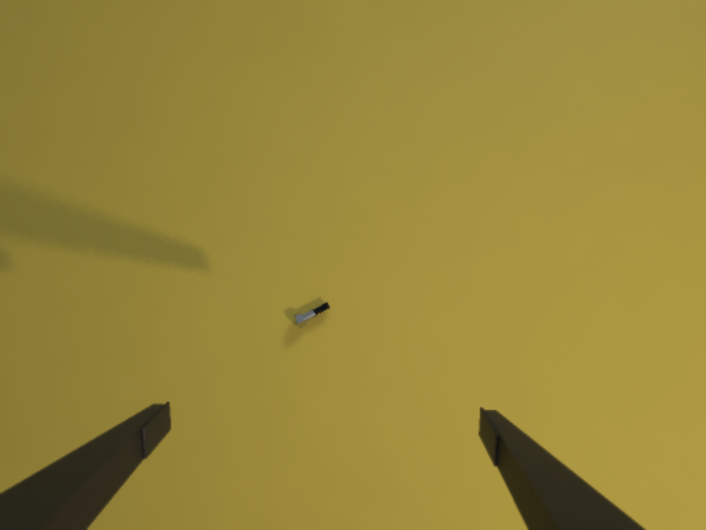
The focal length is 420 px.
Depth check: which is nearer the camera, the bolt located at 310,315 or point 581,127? the bolt located at 310,315
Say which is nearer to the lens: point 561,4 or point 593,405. point 593,405
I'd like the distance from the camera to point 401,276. ~25.0 cm
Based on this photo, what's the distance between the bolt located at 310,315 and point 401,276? ~5.9 cm
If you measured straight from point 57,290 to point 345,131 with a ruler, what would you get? ~20.4 cm
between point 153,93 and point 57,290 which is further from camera point 153,93
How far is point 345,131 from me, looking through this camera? ~28.5 cm
